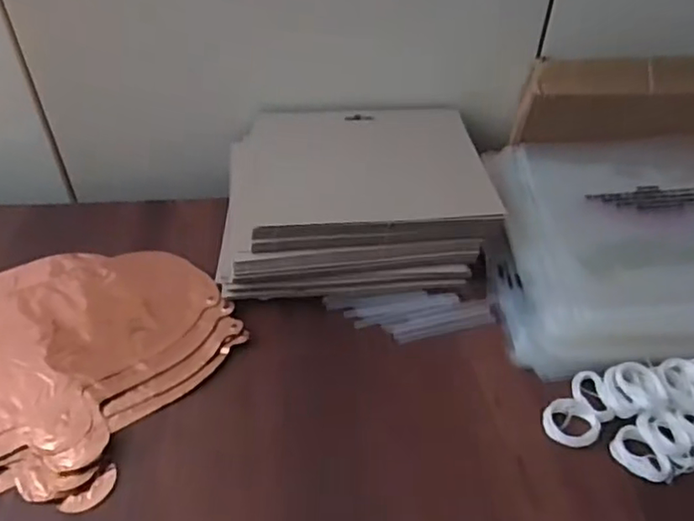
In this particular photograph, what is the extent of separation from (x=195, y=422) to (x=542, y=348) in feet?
0.814

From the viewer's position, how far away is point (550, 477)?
38.6 cm

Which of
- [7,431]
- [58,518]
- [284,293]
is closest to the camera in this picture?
[58,518]

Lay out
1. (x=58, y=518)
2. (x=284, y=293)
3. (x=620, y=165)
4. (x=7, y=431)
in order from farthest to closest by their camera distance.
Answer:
(x=620, y=165)
(x=284, y=293)
(x=7, y=431)
(x=58, y=518)

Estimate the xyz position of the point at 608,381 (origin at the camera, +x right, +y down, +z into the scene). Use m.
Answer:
(0.182, 0.084, 0.424)

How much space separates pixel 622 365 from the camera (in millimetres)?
429

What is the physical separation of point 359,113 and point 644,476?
379 millimetres

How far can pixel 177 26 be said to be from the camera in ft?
2.103

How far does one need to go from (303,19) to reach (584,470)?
0.574 meters

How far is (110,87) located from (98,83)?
0.50 inches

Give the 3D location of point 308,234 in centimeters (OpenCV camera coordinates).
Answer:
(-2.9, -1.9, 46.1)

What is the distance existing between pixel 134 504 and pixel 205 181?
43.0 cm

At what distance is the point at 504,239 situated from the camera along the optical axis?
50.2cm

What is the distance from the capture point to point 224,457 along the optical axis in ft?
1.291

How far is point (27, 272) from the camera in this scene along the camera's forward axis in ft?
1.674

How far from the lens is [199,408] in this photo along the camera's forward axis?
0.417m

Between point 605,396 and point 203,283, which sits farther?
point 203,283

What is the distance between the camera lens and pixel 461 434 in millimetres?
408

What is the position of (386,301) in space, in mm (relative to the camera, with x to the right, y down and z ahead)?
(31, 32, 481)

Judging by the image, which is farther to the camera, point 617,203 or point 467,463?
point 617,203

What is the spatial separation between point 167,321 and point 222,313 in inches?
1.62

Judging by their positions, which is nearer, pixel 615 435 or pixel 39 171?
pixel 615 435

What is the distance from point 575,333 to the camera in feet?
1.433
